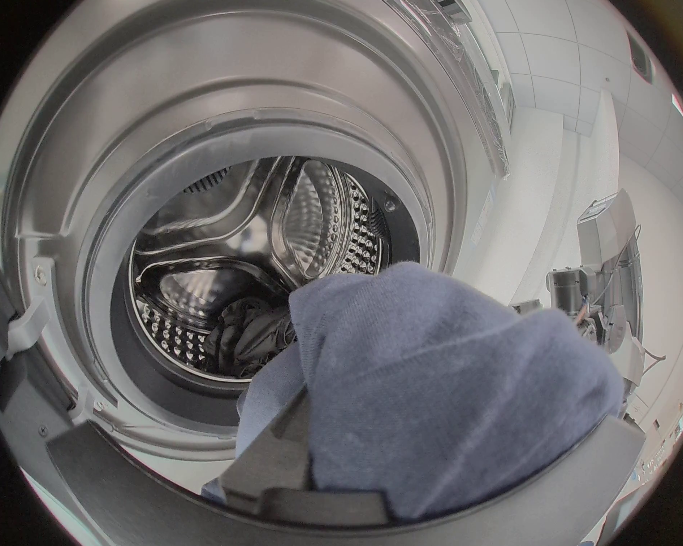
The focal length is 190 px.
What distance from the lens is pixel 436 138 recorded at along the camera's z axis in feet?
0.396

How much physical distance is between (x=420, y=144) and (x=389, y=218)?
0.237ft

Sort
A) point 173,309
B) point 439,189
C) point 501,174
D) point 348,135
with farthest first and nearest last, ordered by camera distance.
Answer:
point 173,309 → point 501,174 → point 439,189 → point 348,135

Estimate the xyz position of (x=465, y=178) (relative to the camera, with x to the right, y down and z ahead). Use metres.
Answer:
(0.131, -0.101, 0.164)

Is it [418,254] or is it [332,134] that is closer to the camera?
[332,134]

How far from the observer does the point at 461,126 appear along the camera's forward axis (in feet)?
0.402

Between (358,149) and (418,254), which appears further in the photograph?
(418,254)

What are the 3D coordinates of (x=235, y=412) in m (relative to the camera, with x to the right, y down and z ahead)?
(-0.130, 0.171, 0.178)

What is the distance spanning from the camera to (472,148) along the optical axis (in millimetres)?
146

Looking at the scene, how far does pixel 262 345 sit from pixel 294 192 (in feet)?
0.970

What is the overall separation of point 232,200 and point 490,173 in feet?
1.359

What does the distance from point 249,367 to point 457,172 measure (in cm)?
35.8

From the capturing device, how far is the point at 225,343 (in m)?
0.293

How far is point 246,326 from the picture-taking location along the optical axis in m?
0.299

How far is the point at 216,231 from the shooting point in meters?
0.305

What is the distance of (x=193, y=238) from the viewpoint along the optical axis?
287 mm

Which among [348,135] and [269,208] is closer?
[348,135]

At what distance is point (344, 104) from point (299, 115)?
1.16 inches

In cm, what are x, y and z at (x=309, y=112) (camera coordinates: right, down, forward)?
(-1.5, -7.5, 7.1)

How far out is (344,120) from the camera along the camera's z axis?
82 millimetres

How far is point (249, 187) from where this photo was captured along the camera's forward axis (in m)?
0.302

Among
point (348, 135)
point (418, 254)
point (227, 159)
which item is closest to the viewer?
point (227, 159)

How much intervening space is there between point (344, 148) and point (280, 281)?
38.4 centimetres
